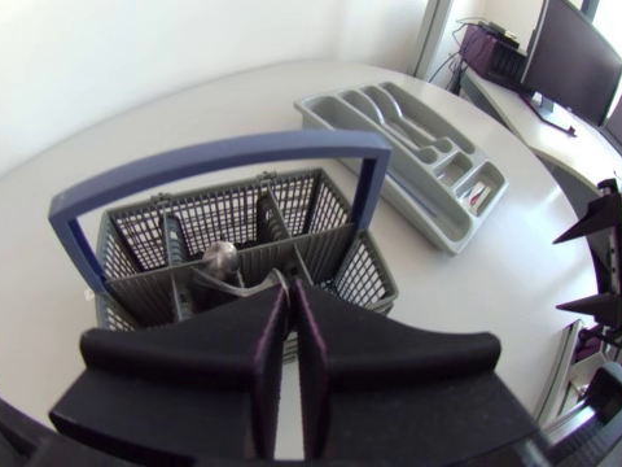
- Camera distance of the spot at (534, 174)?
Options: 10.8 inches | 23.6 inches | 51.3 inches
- 23.6 inches
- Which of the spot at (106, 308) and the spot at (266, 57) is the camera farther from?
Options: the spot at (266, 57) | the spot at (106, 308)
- the spot at (266, 57)
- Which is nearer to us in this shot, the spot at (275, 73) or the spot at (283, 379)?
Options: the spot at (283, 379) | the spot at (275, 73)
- the spot at (283, 379)
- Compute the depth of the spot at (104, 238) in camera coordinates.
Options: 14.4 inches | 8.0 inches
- 8.0 inches
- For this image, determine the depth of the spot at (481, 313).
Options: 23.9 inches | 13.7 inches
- 13.7 inches
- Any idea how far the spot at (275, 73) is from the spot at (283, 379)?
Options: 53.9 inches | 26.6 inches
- 26.6 inches
